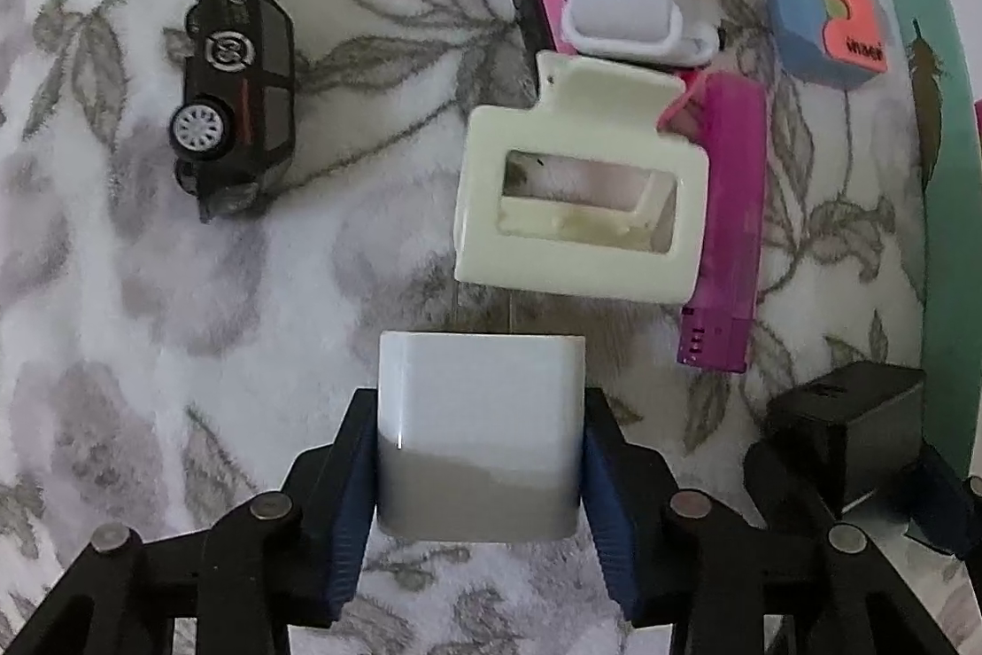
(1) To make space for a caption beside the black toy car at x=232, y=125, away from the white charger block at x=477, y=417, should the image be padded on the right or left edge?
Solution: left
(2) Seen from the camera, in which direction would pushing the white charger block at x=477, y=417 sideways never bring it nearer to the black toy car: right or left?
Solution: right
